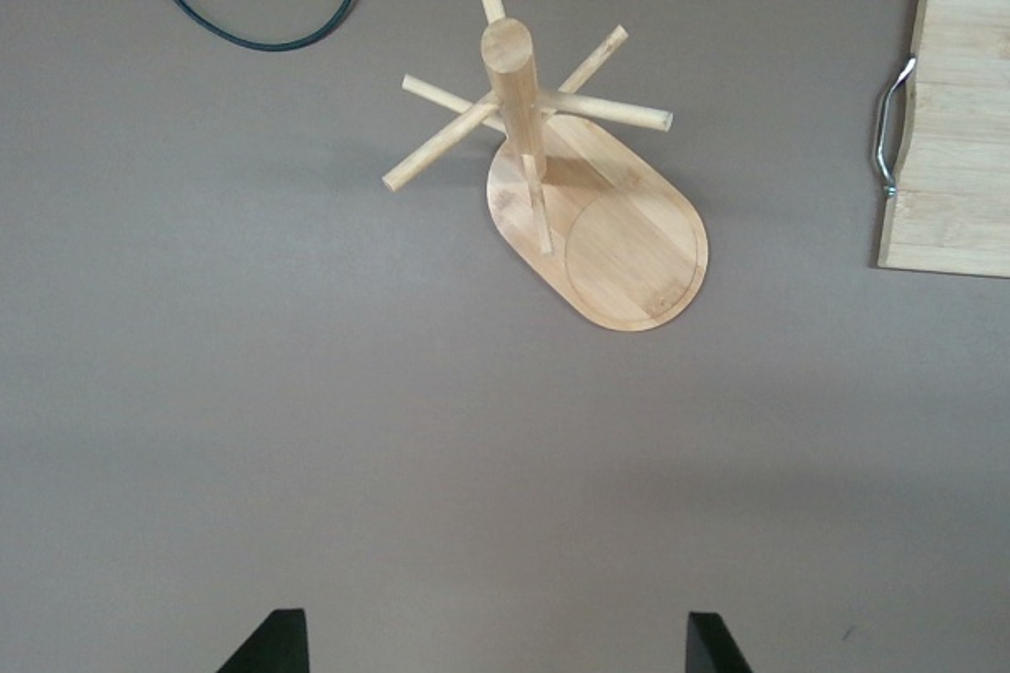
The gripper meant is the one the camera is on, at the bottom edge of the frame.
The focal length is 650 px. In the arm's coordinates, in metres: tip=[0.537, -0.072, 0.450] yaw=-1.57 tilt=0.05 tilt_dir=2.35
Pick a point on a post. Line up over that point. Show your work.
Post: at (507, 50)
Going straight down, the gripper lands at: (541, 414)
Gap right in the picture ≈ -0.004 m
Gap up in the picture ≈ 0.209 m
Picture right, in the arm's axes = (cos(yaw), sin(yaw)) = (cos(-1.57), sin(-1.57)) = (0.001, -1.000)
Picture up, in the arm's axes = (-sin(yaw), cos(yaw)) = (1.000, 0.001)
Move = gap right · picture right + gap up · picture up = -0.004 · (0.001, -1.000) + 0.209 · (1.000, 0.001) = (0.209, 0.004) m
Target = tip + move = (0.537, -0.072) + (0.209, 0.004) = (0.746, -0.068) m
Distance to move = √(0.209² + 0.004²) = 0.209 m
Lined up already (within 0.02 m)? 0.209 ≥ 0.02, so no
